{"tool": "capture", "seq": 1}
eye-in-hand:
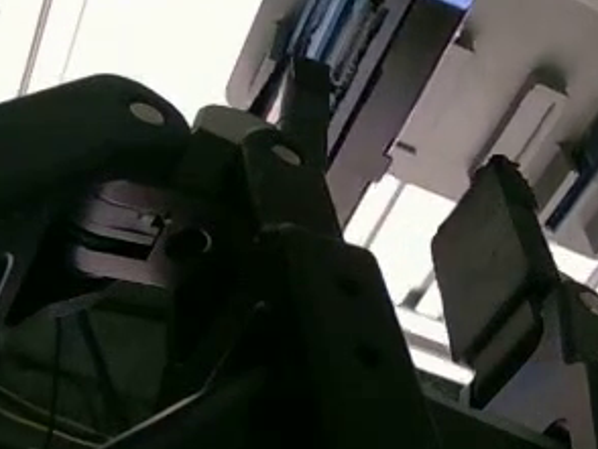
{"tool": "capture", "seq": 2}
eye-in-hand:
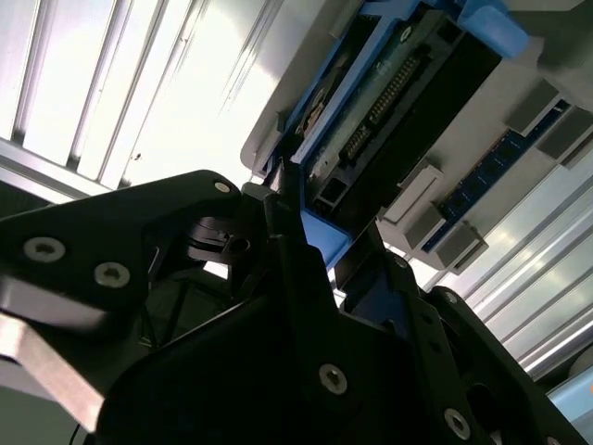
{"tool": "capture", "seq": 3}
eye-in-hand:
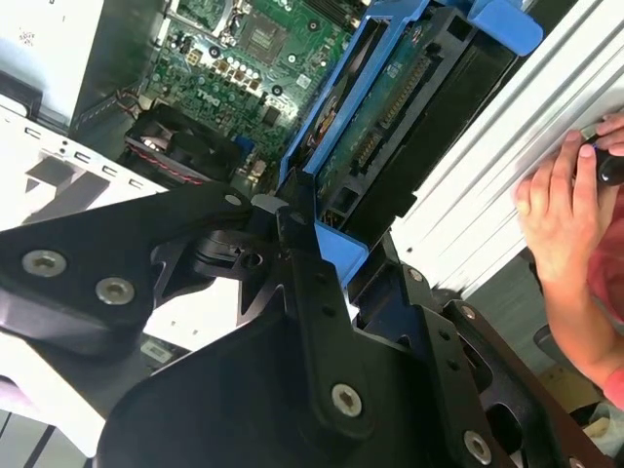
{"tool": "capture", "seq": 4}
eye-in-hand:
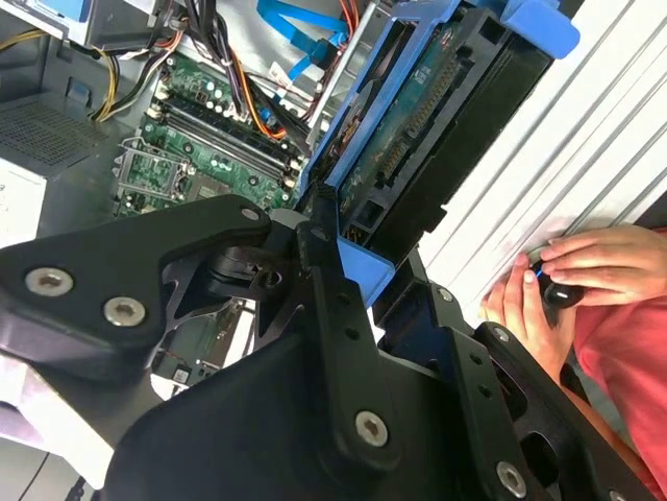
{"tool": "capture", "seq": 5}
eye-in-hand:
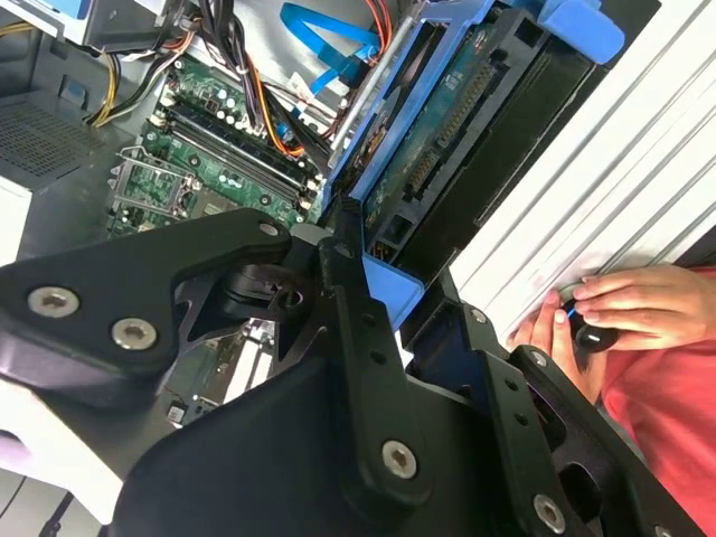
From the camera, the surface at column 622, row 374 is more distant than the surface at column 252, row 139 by 12.6 in.
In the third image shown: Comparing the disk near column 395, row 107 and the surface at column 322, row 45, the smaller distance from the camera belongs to the disk near column 395, row 107.
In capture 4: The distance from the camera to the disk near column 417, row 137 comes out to 4.5 in.
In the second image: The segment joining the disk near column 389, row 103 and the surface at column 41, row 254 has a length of 4.0 in.
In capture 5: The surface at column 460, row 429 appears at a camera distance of 3.3 in.
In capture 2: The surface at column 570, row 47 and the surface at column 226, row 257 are 4.8 in apart.
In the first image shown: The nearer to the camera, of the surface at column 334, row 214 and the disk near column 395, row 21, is the surface at column 334, row 214.
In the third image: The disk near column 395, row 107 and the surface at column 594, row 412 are 86.1 in apart.
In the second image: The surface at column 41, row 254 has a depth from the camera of 2.5 in.
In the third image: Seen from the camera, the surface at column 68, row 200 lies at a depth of 17.0 in.
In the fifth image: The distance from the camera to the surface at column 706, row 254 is 20.8 in.
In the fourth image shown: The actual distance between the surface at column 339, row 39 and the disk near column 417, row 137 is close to 9.7 in.
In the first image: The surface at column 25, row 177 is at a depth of 3.4 in.
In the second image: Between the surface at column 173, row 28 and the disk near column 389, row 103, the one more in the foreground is the disk near column 389, row 103.
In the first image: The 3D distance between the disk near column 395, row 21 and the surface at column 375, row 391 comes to 5.0 in.
